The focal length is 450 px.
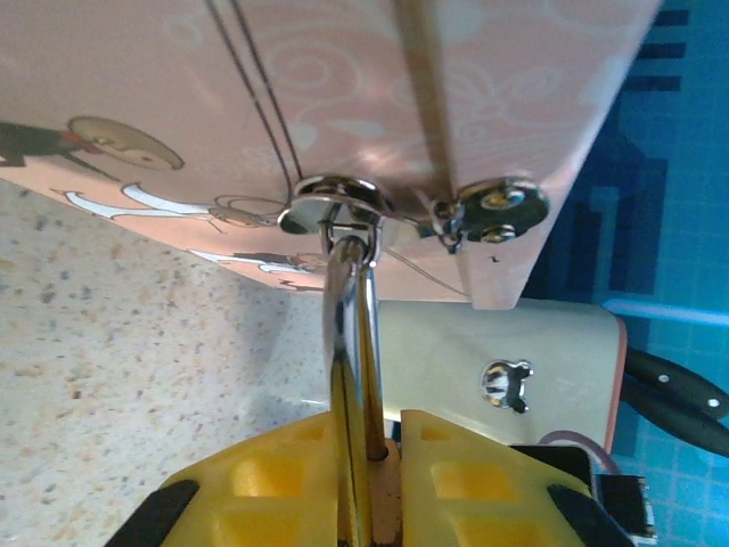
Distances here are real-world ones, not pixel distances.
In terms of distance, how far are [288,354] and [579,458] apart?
0.147 metres

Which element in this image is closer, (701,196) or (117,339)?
(117,339)

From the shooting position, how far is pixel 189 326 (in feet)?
0.492

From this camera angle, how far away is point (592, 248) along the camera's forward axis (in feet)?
1.884

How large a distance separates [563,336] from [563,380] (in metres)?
0.035

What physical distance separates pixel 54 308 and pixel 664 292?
2.075 feet

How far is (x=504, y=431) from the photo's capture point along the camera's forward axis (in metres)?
0.372

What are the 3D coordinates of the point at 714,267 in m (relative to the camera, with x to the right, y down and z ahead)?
(0.428, -0.007, 0.535)

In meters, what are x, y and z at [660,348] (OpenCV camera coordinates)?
(0.368, 0.094, 0.546)

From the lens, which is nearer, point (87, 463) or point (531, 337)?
point (87, 463)

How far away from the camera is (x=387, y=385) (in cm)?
40.3

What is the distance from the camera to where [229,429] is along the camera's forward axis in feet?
0.597

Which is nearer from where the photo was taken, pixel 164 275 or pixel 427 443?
pixel 427 443

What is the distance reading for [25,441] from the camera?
0.099 metres

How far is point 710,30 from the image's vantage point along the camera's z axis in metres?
0.553

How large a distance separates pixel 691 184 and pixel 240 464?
658 mm

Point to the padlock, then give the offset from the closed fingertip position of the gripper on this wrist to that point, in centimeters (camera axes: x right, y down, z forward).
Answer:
(352, 381), offset (-0.3, -2.0, -3.4)

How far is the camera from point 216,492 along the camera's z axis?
0.199ft
